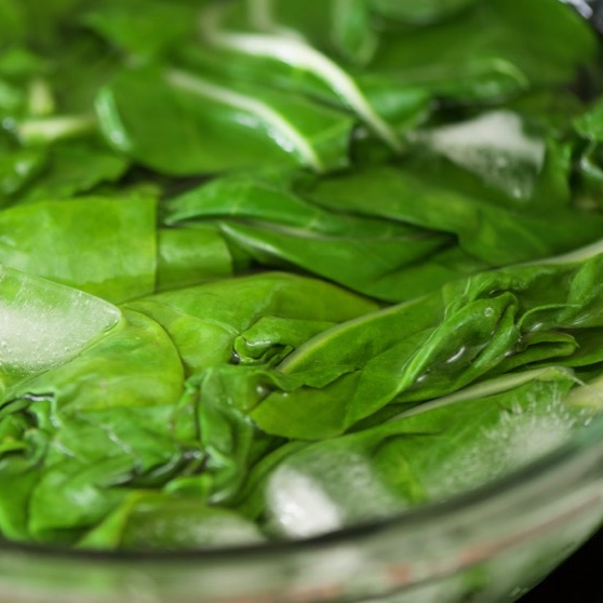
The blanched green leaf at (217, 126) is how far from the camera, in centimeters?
Looks like 46.4 centimeters.
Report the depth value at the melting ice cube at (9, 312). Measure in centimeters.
Somewhere near 39.7 centimeters.
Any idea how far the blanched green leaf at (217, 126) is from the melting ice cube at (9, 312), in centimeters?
That's roughly 9.4 centimeters.
